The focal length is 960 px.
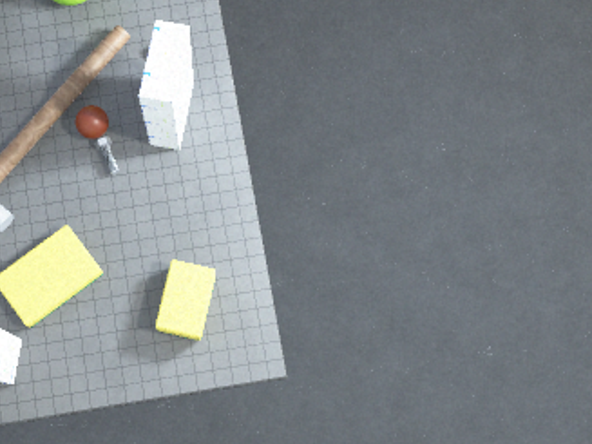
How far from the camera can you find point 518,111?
198.2 cm

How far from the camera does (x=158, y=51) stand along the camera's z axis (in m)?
1.085

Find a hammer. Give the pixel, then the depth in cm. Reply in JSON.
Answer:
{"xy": [28, 136], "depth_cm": 121.0}

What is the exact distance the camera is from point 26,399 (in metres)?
1.158

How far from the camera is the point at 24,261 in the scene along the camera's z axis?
1.171 m

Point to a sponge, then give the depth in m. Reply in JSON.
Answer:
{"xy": [185, 299], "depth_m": 1.163}

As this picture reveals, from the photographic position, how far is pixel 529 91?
1.993m

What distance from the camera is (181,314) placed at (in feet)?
3.801

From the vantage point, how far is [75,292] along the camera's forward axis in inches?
46.42
